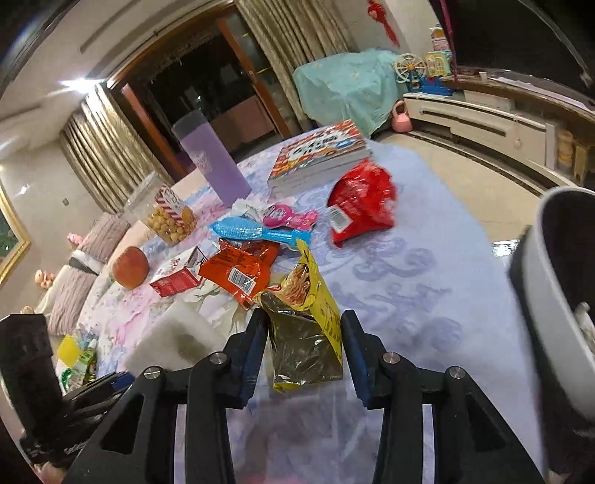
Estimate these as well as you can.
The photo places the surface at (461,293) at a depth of 11.8 centimeters.
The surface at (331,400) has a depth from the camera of 11.9 centimeters.
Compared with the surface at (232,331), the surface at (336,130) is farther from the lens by 19.5 centimeters.
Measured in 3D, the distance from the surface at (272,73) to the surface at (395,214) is 270.3 centimeters.
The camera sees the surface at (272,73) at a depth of 196.0 centimeters.
